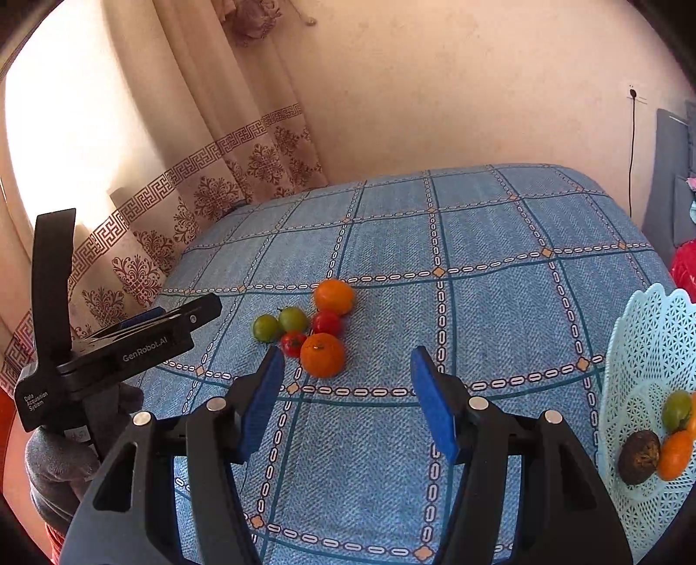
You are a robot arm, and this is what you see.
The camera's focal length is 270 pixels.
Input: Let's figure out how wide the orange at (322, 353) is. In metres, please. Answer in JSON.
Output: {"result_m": 0.037}
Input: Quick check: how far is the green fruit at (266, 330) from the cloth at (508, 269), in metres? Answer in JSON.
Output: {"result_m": 0.254}
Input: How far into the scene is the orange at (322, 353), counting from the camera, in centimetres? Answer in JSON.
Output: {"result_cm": 21.1}
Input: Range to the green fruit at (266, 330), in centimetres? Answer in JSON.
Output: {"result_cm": 26.1}
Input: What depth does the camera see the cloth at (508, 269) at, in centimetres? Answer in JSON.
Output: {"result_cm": 23.4}
